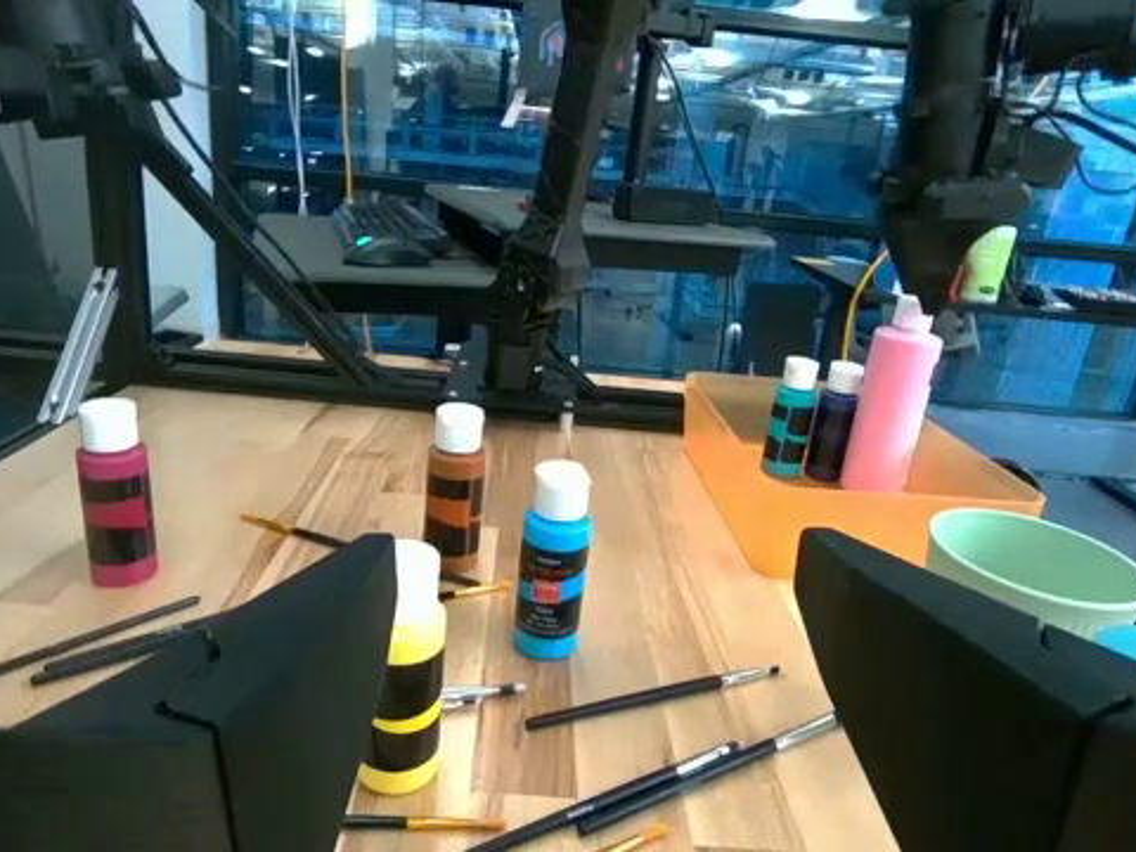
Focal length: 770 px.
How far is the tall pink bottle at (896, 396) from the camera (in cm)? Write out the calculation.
Real span ≈ 4.9 cm
Edges: (861, 388), (926, 404)
Span in pixels = sqrt((926 - 861)^2 + (404 - 388)^2) = 67 px
Distance from the camera = focal length * real span / span in pixels = 770 * 4.9 / 67 = 56.3 cm
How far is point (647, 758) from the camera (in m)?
0.335
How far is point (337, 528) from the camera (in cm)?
50.0
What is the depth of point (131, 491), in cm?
40.4
